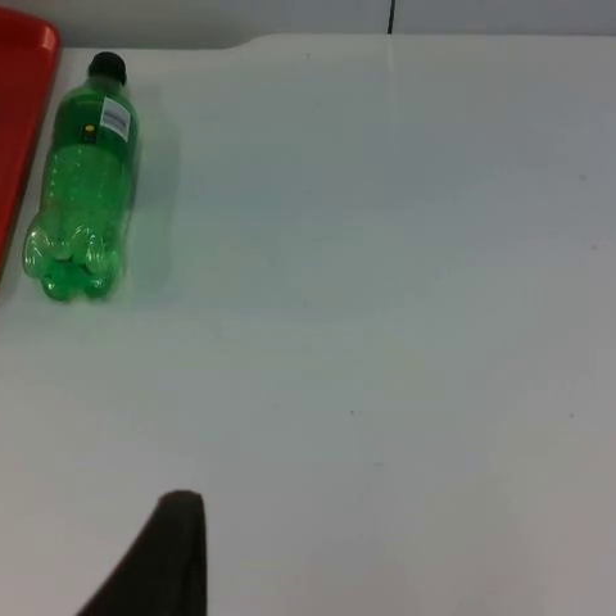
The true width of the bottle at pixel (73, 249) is 58mm.
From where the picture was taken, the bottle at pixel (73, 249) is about 487mm away.
